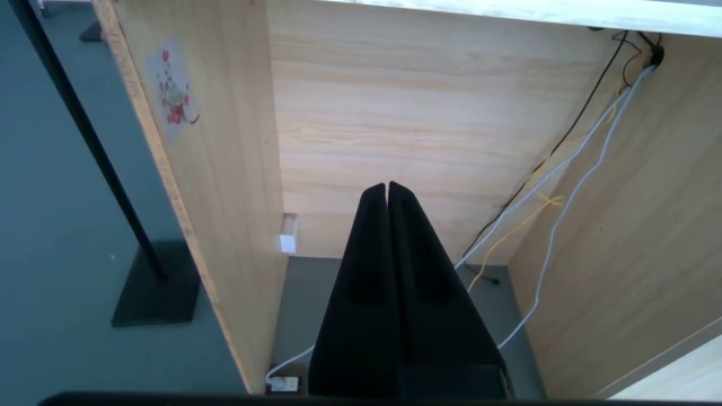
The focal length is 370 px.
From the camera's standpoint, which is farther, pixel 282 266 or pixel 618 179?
pixel 282 266

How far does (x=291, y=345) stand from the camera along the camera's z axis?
1.008 metres

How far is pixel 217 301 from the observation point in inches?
20.38

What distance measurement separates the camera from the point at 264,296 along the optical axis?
0.821 m

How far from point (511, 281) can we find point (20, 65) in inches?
79.13

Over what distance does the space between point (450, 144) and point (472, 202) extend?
211mm

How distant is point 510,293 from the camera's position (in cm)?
112.7

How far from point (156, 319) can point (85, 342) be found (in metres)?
0.161

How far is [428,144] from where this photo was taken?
878 mm

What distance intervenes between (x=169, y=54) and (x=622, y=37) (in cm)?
78.7

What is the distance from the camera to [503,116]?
82.3 cm

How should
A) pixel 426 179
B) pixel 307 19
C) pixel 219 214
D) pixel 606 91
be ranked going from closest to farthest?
pixel 219 214, pixel 307 19, pixel 606 91, pixel 426 179

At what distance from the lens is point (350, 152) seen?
2.924 feet

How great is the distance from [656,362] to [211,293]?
0.767 metres

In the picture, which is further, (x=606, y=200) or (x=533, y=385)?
(x=533, y=385)

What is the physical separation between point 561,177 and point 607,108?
20.7cm

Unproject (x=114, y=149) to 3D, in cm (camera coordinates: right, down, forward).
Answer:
(-80.4, -22.5, 127.4)

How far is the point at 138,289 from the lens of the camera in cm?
99.9

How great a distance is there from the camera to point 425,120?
2.720 feet

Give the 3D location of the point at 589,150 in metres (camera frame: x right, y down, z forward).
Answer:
(0.543, -0.149, 0.844)

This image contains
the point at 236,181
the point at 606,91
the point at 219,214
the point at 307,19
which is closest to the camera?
the point at 219,214

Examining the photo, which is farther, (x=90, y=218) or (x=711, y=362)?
(x=90, y=218)

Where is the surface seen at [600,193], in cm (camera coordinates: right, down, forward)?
(54.4, -4.9, 80.7)
